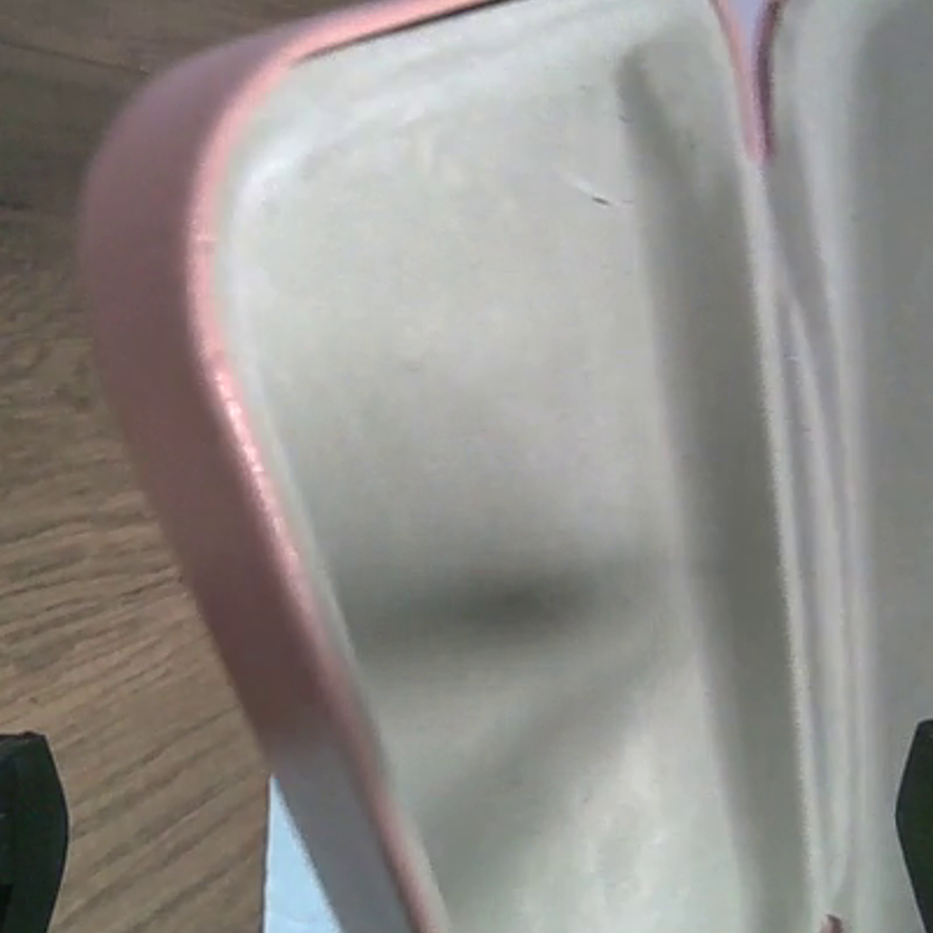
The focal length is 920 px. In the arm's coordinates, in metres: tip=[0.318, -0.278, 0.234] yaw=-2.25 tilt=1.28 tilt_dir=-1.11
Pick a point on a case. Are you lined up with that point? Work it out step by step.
Case: pixel (640, 421)
Spot straight below the gripper: left of the image
Offset right in the image ≈ -0.002 m
Offset up in the image ≈ 0.034 m
Image right, in the arm's axes = (cos(yaw), sin(yaw)) = (cos(-2.25), sin(-2.25)) = (-0.628, -0.778)
Image up, in the arm's axes = (-sin(yaw), cos(yaw)) = (0.778, -0.628)
Move = offset right * image right + offset up * image up = -0.002 * (-0.628, -0.778) + 0.034 * (0.778, -0.628) = (0.028, -0.020) m
New position = tip + move = (0.318, -0.278) + (0.028, -0.020) = (0.346, -0.298) m
Length of the move = sqrt(0.028^2 + (-0.020)^2) = 0.034 m
Lined up (within 0.02 m)? 0.034 >= 0.02, so no
